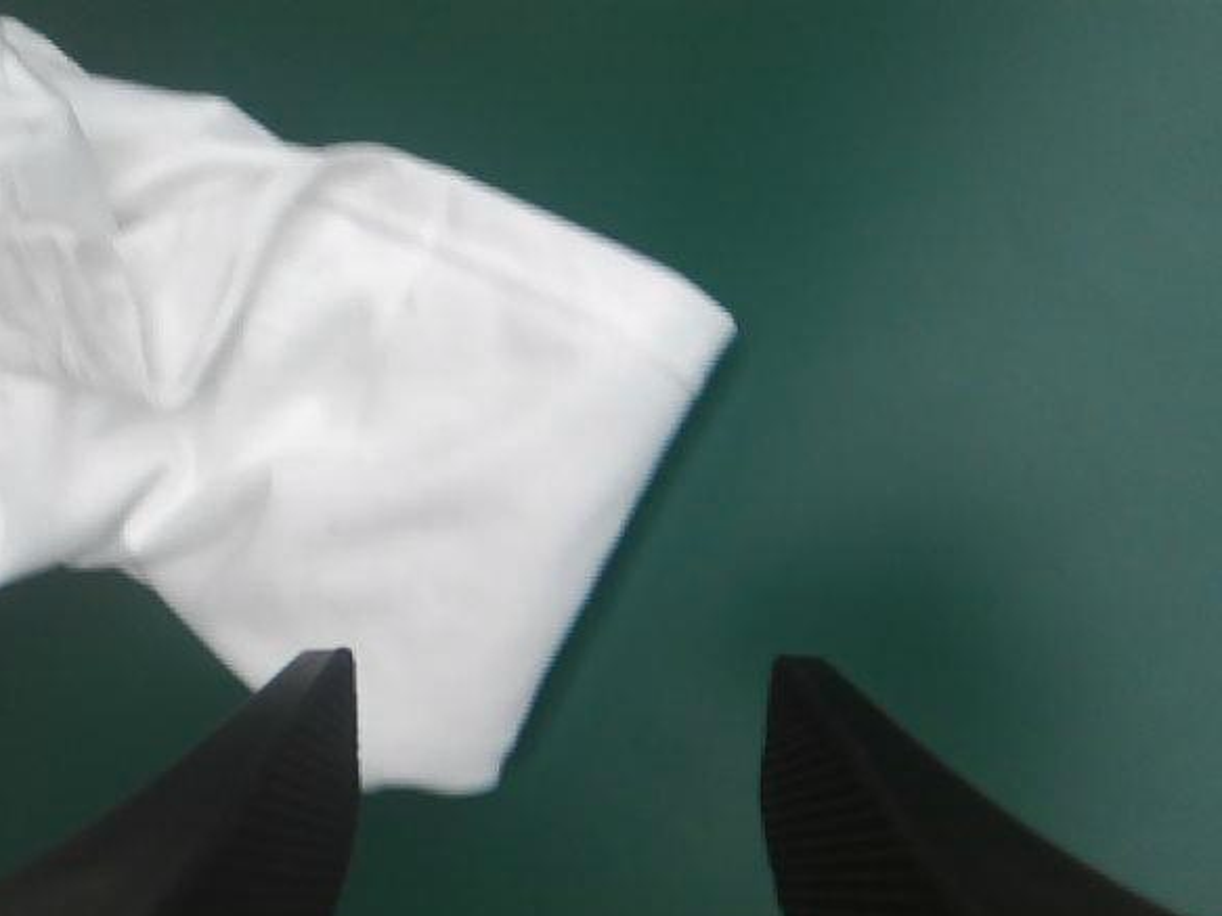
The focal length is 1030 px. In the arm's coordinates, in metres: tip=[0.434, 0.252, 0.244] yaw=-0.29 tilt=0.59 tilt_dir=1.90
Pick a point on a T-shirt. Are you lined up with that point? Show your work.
T-shirt: pixel (302, 441)
Going straight down, the gripper lands at: (766, 645)
Offset right in the picture ≈ -0.128 m
Offset up in the picture ≈ 0.054 m
Picture right, in the arm's axes = (cos(yaw), sin(yaw)) = (cos(-0.29), sin(-0.29)) = (0.958, -0.286)
Picture up, in the arm's axes = (-sin(yaw), cos(yaw)) = (0.286, 0.958)
Move = offset right · picture right + offset up · picture up = -0.128 · (0.958, -0.286) + 0.054 · (0.286, 0.958) = (-0.107, 0.088) m
Goal = tip + move = (0.434, 0.252) + (-0.107, 0.088) = (0.327, 0.340) m
Distance to move = √((-0.107)² + 0.088²) = 0.139 m
Lined up (within 0.02 m)? 0.139 ≥ 0.02, so no
